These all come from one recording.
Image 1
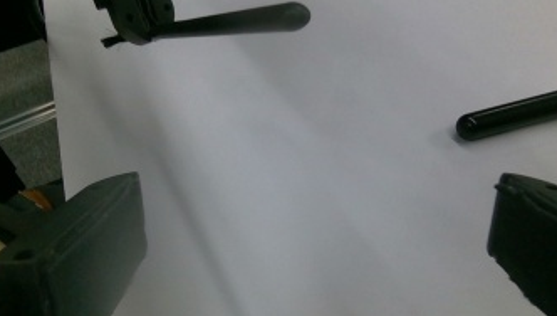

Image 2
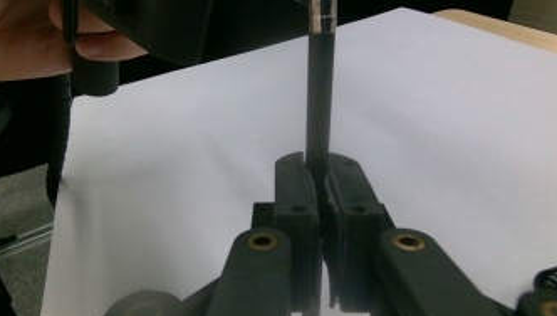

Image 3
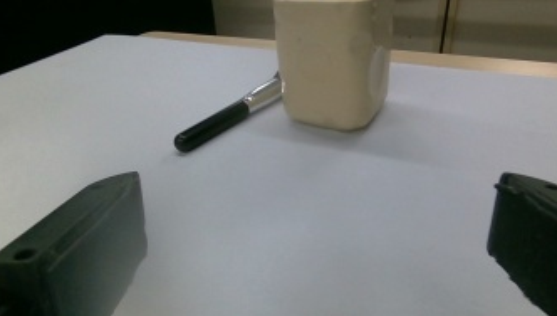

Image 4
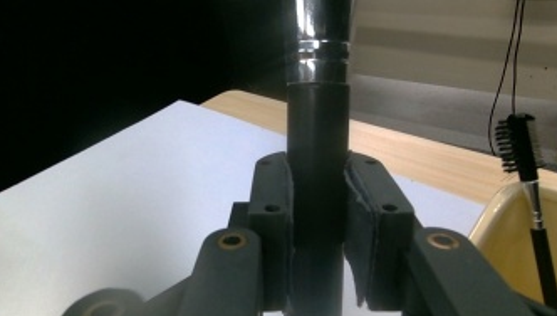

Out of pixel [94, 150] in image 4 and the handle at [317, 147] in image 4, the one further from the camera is pixel [94, 150] in image 4.
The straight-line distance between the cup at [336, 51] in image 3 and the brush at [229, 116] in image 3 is 4.7 inches.
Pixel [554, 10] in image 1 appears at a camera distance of 11.8 inches.
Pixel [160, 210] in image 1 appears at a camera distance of 8.8 inches.
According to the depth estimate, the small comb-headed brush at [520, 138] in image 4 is 6.0 inches from the camera.
